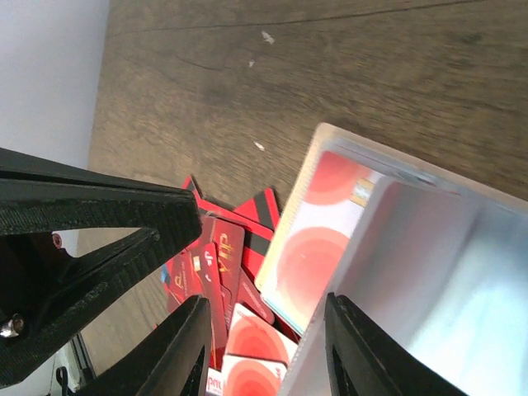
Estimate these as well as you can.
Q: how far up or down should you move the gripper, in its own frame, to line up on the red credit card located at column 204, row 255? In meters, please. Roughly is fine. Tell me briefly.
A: Go 0.07 m down.
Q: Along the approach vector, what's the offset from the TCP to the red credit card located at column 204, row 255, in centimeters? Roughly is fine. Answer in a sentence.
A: Projected onto the approach axis, the distance from the fingertips to the red credit card located at column 204, row 255 comes to 13 cm.
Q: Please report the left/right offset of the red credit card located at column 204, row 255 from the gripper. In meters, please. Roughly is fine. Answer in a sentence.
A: The left/right gap between the gripper fingers and the red credit card located at column 204, row 255 measures 0.05 m to the left.
